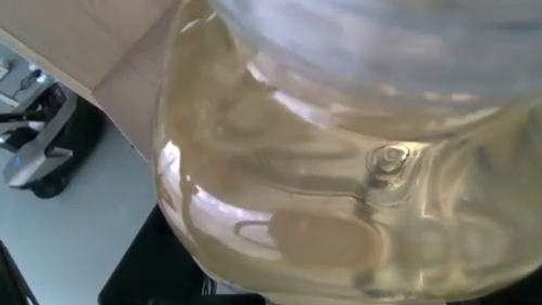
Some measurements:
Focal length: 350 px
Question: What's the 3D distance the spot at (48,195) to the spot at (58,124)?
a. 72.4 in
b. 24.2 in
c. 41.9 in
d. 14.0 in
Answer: d

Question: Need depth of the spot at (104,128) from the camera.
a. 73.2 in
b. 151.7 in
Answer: a

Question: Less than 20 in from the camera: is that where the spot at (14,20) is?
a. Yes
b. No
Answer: b

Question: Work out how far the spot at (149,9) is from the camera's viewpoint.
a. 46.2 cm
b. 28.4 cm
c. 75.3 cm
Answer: c

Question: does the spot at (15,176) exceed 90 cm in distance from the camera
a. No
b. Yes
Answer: b

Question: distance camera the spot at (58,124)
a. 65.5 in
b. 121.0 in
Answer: a

